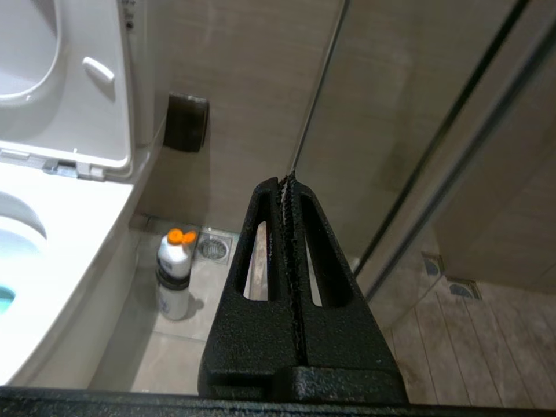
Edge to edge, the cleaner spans 0.071 meters.
